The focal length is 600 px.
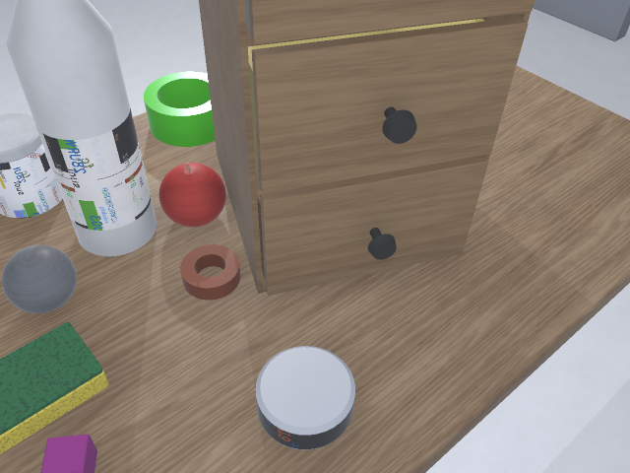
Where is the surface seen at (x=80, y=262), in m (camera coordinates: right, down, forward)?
(-0.254, 0.028, 0.644)

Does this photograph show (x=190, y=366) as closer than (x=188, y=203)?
Yes

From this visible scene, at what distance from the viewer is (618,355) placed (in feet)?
4.554

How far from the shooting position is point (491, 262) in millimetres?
657

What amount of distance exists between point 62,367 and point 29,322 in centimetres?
9.7

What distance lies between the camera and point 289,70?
1.430 feet

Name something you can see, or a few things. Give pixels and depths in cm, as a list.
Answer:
- can [305, 397]: 49.6 cm
- ball [38, 279]: 55.2 cm

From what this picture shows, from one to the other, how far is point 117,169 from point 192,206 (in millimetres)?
91

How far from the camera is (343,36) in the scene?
0.708 m

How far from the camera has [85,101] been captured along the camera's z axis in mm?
520

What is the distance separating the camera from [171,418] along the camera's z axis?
518 millimetres

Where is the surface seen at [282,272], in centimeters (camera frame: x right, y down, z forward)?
(-3.3, 3.6, 58.9)

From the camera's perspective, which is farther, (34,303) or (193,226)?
(193,226)

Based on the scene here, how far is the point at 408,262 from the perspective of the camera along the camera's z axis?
2.091ft

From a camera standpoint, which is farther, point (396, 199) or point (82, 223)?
point (82, 223)

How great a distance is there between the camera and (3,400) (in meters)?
0.494

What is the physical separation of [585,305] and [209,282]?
0.388m

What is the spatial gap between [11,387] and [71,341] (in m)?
0.060
